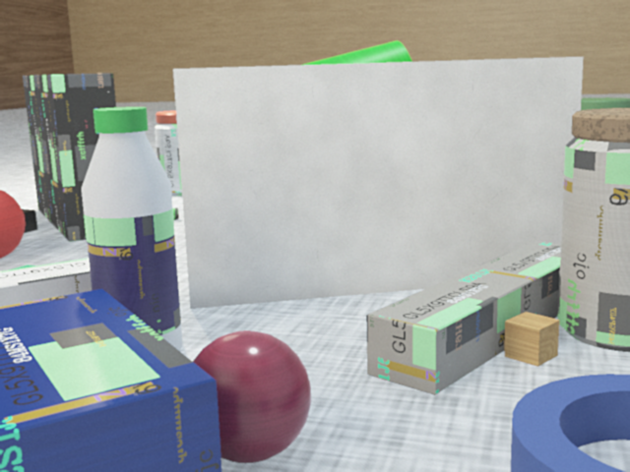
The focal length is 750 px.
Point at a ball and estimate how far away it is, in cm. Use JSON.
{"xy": [256, 393], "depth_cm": 30.1}
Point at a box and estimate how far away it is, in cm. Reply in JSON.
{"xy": [64, 142], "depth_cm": 74.7}
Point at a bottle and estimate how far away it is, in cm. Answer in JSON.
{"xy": [132, 222], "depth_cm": 42.4}
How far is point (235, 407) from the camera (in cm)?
29.9
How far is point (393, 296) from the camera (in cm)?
55.5
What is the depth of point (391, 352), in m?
0.401
